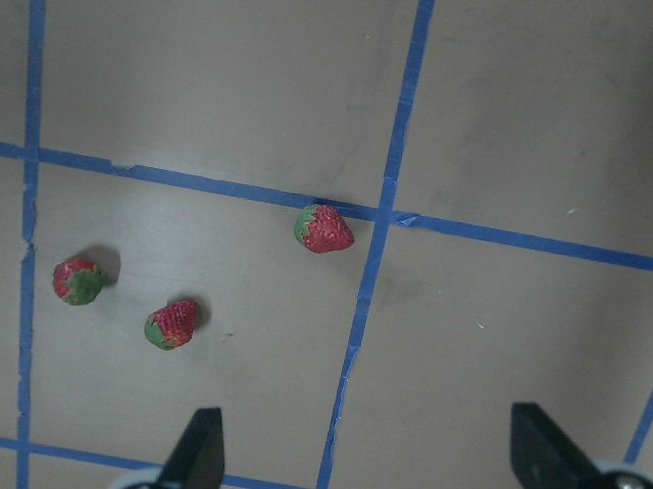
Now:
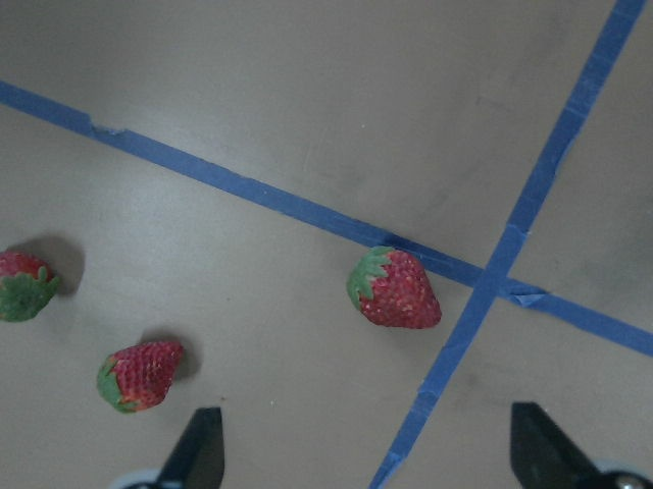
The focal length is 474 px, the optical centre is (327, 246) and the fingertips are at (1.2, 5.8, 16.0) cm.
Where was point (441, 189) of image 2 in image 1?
[339, 164]
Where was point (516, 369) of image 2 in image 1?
[414, 269]
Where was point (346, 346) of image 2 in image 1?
[304, 276]
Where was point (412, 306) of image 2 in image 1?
[334, 234]
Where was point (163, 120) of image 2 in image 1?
[159, 154]
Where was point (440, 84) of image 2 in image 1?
[324, 101]
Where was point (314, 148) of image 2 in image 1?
[257, 153]
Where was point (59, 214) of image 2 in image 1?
[98, 229]
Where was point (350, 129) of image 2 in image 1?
[277, 138]
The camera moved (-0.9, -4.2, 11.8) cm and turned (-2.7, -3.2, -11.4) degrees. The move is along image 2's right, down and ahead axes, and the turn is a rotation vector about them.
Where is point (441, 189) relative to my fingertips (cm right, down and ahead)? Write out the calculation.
Match in image 1: (339, 164)
Lens distortion: small
Corrected for the turn = (339, 164) rotated by (2.7, 3.2, 11.4) degrees = (384, 147)
Shift in x = 384 - 441 = -57 px
Pixels from centre = 384 - 327 = 57 px
Depth = (focal length * move right - pixels from centre * move ahead) / shift = (474 * (-0.9) - 57 * 11.8) / (-57) = (-426.6 - 672.6) / (-57) = -1099.2 / (-57) = 19.3 cm
Right of the camera = (x - centre x) * depth / focal length = (441 - 327) * 19.3 / 474 = 4.6 cm
Down from the camera = (y - centre y) * depth / focal length = (189 - 246) * 19.3 / 474 = -2.3 cm
From the fingertips = (right, down, depth) - fingertips = (4.6, -2.3, 19.3) - (1.2, 5.8, 16.0) = (3.4, -8.1, 3.3) cm
Would closing now pinch that exact spot? no
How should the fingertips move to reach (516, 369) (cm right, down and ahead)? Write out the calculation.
Match in image 1: (414, 269)
Lens distortion: small
Corrected for the turn = (414, 269) rotated by (2.7, 3.2, 11.4) degrees = (437, 266)
Shift in y = 266 - 369 = -103 px
Pixels from centre = 266 - 246 = 20 px
Depth = (focal length * move down - pixels from centre * move ahead) / shift = (474 * (-4.2) - 20 * 11.8) / (-103) = (-1990.8 - 236) / (-103) = -2226.8 / (-103) = 21.6 cm
Right of the camera = (x - centre x) * depth / focal length = (516 - 327) * 21.6 / 474 = 8.6 cm
Down from the camera = (y - centre y) * depth / focal length = (369 - 246) * 21.6 / 474 = 5.6 cm
From the fingertips = (right, down, depth) - fingertips = (8.6, 5.6, 21.6) - (1.2, 5.8, 16.0) = (7.4, -0.2, 5.6) cm
Would closing now pinch that exact spot? no
